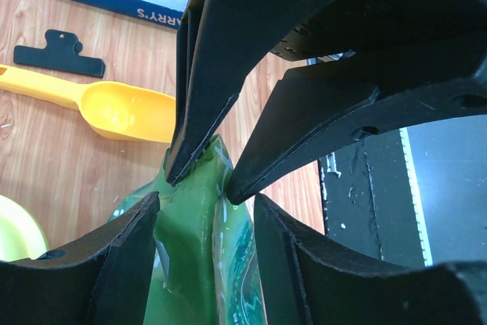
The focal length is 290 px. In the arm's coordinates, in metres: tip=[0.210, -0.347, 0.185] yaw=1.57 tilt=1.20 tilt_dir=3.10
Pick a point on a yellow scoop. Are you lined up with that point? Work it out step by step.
Yellow scoop: pixel (128, 112)
Spot straight below the gripper: (206, 199)
Offset right in the picture ≈ -0.072 m
Offset up in the picture ≈ 0.121 m
Picture right, in the arm's axes = (cos(yaw), sin(yaw)) = (cos(1.57), sin(1.57)) = (0.001, 1.000)
Picture up, in the arm's axes = (-sin(yaw), cos(yaw)) = (-1.000, 0.001)
Move = offset right × picture right + offset up × picture up = -0.072 × (0.001, 1.000) + 0.121 × (-1.000, 0.001) = (-0.121, -0.072) m
New position = tip + move = (0.210, -0.347) + (-0.121, -0.072) = (0.089, -0.419) m
Length of the move = √((-0.121)² + (-0.072)²) = 0.141 m
Lined up (within 0.02 m)? 0.141 ≥ 0.02, so no
